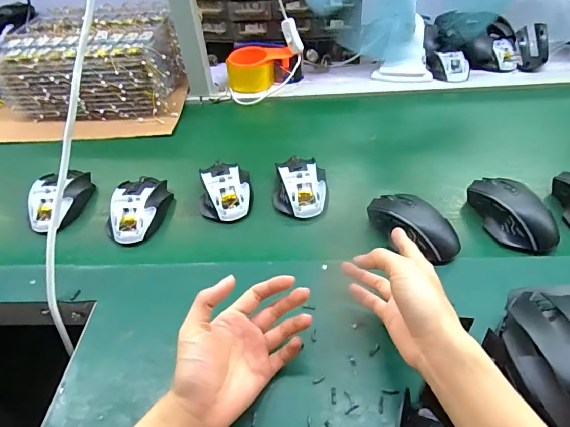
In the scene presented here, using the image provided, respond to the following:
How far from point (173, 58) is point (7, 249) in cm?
44.3

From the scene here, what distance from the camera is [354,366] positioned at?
37.1 cm

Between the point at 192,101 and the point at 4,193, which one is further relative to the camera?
the point at 192,101

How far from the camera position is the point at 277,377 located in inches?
14.25

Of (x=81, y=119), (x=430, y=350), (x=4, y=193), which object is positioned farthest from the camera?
(x=81, y=119)

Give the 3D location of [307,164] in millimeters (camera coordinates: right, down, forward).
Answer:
(32, -68, 550)

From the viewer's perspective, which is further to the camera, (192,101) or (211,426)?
(192,101)

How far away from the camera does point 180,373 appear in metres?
0.302

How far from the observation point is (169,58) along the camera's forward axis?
2.521ft

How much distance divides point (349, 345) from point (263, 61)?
0.578 m

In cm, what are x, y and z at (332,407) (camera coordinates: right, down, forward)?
(4.1, 16.8, 34.4)

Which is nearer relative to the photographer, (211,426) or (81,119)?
(211,426)

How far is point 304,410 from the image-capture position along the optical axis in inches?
13.47

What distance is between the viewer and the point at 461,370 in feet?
0.907

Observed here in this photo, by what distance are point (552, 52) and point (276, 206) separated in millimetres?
651

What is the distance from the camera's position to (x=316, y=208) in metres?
0.522

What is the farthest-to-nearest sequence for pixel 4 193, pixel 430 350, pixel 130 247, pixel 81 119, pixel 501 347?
pixel 81 119 → pixel 4 193 → pixel 130 247 → pixel 501 347 → pixel 430 350

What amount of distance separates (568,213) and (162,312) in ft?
1.613

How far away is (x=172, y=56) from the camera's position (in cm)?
77.5

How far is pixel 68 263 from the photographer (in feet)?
1.602

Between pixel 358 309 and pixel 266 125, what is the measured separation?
17.04 inches

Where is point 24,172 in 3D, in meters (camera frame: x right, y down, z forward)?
(-0.425, -0.066, 0.650)

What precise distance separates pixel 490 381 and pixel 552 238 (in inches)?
9.90
